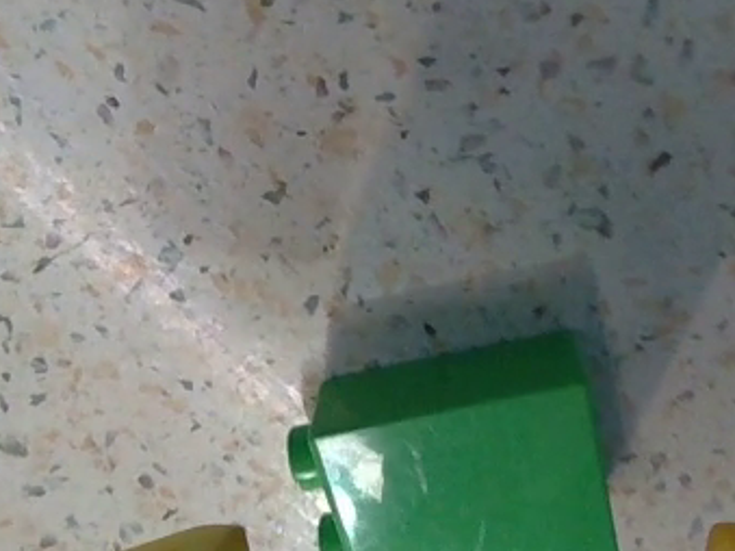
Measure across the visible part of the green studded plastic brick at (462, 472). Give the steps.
True size ≈ 3.8 cm
Opposite edges: (327, 499), (600, 446)
Size in pixels = √((600 - 327)² + (499 - 446)²) = 278 px
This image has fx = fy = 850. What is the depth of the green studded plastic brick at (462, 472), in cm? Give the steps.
Distance = focal length × true size / size in pixels = 850 × 3.8 / 278 = 11.6 cm
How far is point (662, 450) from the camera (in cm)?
13.4
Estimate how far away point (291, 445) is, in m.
0.120
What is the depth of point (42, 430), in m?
0.128
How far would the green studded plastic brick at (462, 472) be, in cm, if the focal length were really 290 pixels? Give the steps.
Distance = focal length × true size / size in pixels = 290 × 3.8 / 278 = 4.0 cm
